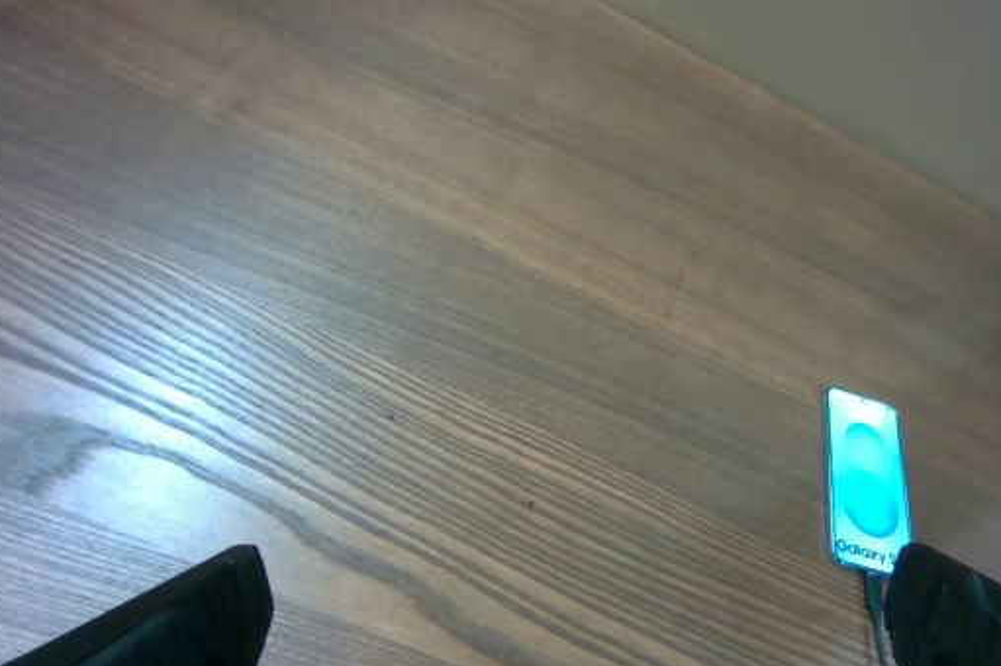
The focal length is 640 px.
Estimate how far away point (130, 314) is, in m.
0.374
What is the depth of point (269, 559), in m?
0.340
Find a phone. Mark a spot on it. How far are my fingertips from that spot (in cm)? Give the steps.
Where the fingertips would meet: pixel (577, 578), depth ≈ 9.5 cm
Phone: pixel (870, 522), depth ≈ 47.6 cm
Forward = object depth - fingertip depth = 47.6 - 9.5 = 38.1 cm
Right of the fingertips ≈ 21.6 cm
Down from the fingertips ≈ 9.3 cm
Distance = √(forward² + right² + down²) = √(38.1² + 21.6² + 9.3²) = 44.8 cm
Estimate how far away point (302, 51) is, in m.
0.515
